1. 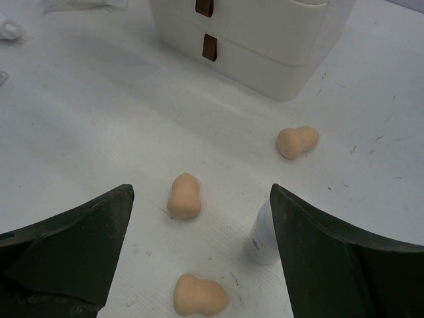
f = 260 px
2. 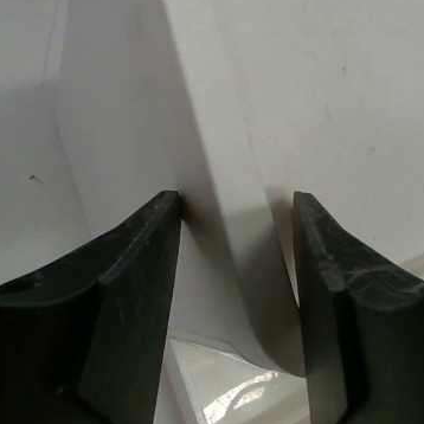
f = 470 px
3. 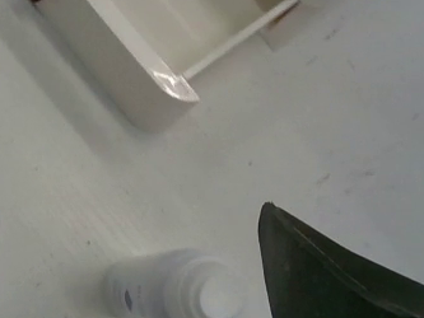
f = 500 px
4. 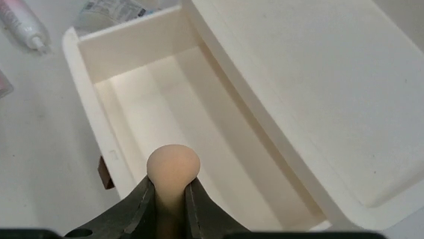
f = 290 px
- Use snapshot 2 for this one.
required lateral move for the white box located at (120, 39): left
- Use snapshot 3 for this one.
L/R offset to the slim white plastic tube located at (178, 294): 0.02 m to the right
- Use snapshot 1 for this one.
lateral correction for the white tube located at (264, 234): 0.04 m to the right
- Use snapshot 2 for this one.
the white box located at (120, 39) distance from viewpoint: 0.17 m
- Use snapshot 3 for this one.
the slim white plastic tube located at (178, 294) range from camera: 0.21 m
